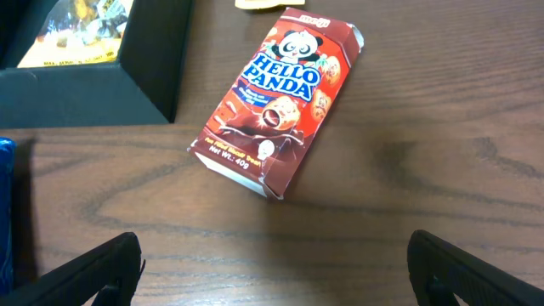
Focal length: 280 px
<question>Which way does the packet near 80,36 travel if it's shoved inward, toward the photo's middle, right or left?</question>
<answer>right</answer>
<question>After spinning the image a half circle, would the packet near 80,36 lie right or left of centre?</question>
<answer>right</answer>
